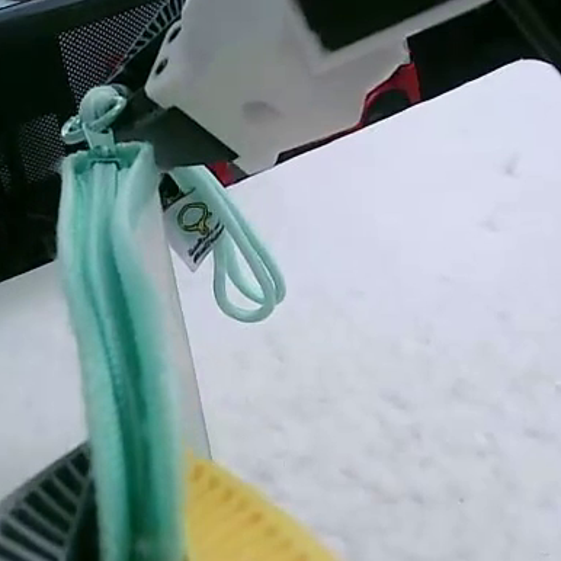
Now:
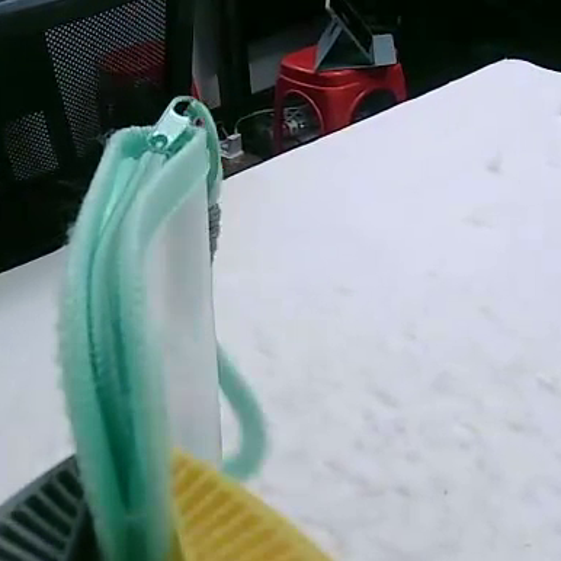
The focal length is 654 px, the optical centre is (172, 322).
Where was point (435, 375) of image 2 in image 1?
[450, 380]
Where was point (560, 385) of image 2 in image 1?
out of view
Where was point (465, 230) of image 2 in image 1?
[480, 233]
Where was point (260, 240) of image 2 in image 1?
[273, 243]
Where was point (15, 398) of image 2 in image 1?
[26, 402]
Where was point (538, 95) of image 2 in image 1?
[554, 96]
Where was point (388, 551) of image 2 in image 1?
[403, 559]
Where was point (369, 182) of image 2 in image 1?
[383, 185]
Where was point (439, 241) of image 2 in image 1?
[454, 245]
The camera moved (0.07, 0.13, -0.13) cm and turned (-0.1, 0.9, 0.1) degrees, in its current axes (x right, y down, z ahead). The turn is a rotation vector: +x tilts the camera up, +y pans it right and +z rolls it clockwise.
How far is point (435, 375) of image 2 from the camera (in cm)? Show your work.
Same point in image 1: (450, 380)
Lens distortion: small
Corrected for the turn = (450, 380) rotated by (0.1, -0.9, -0.1) degrees = (438, 378)
Disparity in x = 438 - 435 = 3 px, too small to triangulate
Depth ~ 36.4 cm
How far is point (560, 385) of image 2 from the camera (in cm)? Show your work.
Same point in image 1: out of view, so can't triangulate
Depth ~ 34.4 cm
